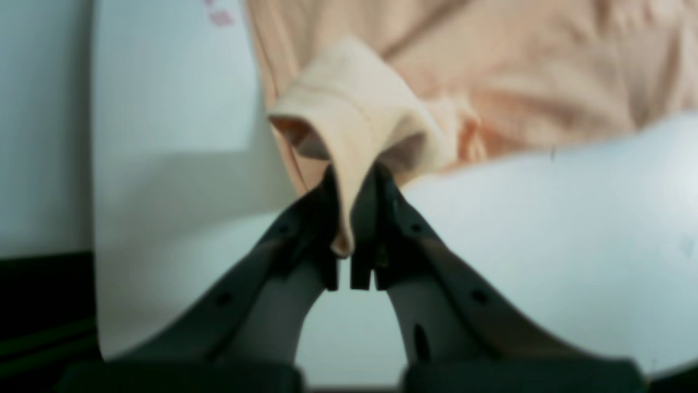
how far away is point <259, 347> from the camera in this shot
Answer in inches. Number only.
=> 2.5
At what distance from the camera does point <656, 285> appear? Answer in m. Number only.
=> 0.207
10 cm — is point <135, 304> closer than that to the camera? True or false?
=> False.
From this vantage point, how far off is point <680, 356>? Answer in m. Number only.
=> 0.202
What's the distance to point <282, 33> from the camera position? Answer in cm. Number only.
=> 28.4
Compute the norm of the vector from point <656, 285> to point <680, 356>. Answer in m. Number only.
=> 0.052
